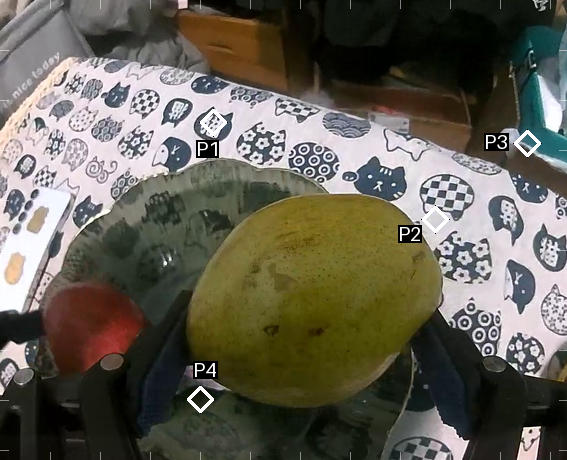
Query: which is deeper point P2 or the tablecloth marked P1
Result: The tablecloth marked P1.
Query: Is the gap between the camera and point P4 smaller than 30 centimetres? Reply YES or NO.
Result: YES.
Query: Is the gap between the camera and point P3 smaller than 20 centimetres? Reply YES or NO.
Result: NO.
